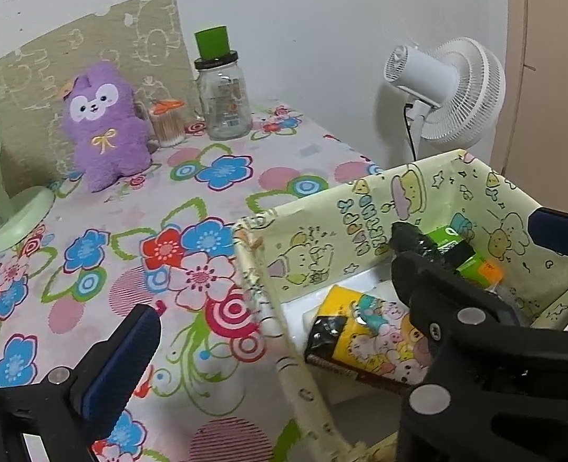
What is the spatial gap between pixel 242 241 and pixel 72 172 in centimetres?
56.8

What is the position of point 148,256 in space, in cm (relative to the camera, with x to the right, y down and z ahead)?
(-15.0, 2.9, 33.7)

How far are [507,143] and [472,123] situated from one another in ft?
2.09

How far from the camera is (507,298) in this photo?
209mm

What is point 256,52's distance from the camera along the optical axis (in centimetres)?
59.0

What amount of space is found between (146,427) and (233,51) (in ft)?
1.66

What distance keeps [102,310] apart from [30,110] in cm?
46.1

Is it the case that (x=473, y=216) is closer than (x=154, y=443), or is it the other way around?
(x=154, y=443)

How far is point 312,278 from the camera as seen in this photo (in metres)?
0.24

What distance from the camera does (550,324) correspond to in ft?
0.36

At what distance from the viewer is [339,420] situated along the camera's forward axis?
0.18 metres

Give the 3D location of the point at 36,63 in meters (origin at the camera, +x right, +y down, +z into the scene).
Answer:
(-0.461, -0.299, 0.404)

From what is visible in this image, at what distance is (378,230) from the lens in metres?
0.24

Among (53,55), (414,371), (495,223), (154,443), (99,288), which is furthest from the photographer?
(53,55)

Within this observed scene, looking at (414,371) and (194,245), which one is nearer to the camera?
(414,371)

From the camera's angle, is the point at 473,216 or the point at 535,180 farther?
the point at 535,180

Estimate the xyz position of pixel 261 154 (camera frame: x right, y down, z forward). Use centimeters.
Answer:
(-3.4, -11.2, 46.9)

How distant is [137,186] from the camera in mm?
460

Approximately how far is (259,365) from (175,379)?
0.225 feet

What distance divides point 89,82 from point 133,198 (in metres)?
0.24

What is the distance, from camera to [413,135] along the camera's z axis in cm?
69.1

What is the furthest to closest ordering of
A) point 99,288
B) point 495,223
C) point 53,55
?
1. point 53,55
2. point 99,288
3. point 495,223

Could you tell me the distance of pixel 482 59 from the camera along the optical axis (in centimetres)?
52.0
